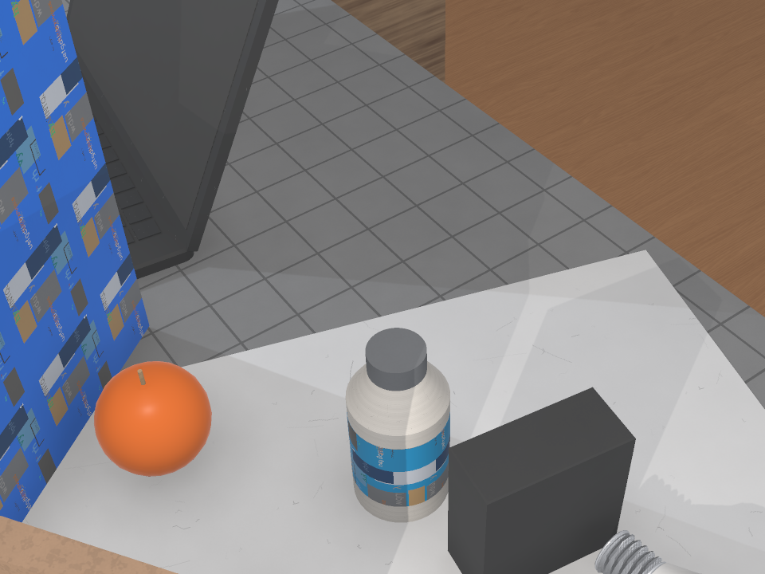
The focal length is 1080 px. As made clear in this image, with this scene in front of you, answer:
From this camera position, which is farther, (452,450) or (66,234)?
(66,234)

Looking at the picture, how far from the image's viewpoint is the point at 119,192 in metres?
0.77

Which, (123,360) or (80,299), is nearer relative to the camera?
(80,299)

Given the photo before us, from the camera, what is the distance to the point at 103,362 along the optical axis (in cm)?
64.2

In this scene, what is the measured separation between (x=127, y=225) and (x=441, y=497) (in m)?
0.31

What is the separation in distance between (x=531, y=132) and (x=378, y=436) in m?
1.53

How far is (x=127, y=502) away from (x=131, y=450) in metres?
0.04

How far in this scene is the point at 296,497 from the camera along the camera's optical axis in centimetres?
59.4

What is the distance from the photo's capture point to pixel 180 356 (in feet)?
2.21

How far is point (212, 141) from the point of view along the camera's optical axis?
0.70m

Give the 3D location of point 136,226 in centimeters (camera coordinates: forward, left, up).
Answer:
(74.5, 17.0, 4.2)

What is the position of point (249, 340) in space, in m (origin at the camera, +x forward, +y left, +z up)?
(0.682, 0.084, -0.034)

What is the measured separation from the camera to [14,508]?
0.58 meters

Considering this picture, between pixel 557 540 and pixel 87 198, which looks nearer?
pixel 557 540

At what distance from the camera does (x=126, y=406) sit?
572 mm

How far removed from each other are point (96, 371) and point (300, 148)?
0.27 meters

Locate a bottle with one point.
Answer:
[398, 428]

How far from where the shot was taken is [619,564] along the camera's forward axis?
0.52m
